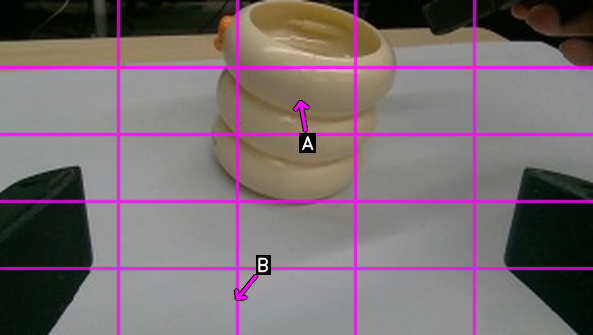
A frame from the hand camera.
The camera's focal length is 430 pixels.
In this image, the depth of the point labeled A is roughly 9.0 inches.
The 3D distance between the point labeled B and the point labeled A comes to 4.2 inches.
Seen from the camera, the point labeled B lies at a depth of 8.5 inches.
